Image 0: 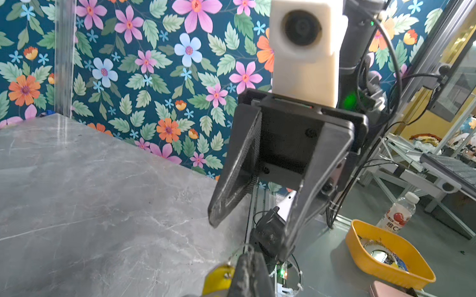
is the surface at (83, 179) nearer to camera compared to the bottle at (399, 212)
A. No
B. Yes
B. Yes

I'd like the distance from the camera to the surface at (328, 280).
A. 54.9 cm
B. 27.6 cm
A. 54.9 cm

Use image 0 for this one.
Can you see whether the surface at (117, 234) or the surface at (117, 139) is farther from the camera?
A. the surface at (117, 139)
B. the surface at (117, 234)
A. the surface at (117, 139)

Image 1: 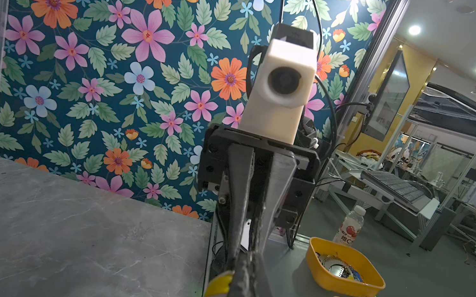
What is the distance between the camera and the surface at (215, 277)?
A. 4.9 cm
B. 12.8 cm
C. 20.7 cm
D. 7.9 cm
D. 7.9 cm

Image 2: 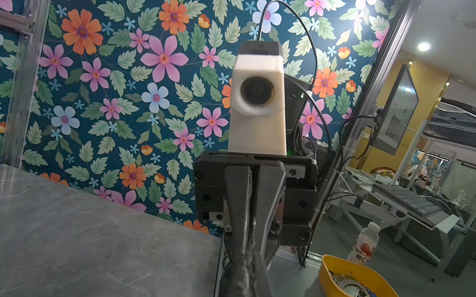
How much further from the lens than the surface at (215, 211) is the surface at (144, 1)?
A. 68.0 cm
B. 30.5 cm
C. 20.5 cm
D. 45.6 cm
D. 45.6 cm

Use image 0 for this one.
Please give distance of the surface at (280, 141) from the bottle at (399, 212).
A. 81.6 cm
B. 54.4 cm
A. 81.6 cm

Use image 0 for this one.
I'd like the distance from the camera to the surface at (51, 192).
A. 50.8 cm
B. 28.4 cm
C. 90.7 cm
A. 50.8 cm

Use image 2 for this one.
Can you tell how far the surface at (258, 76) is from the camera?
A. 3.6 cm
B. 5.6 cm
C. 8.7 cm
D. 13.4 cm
D. 13.4 cm

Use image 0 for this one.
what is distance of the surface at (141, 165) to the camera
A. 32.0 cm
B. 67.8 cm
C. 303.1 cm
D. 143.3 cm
B. 67.8 cm

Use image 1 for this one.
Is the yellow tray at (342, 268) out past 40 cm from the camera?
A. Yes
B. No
A. Yes

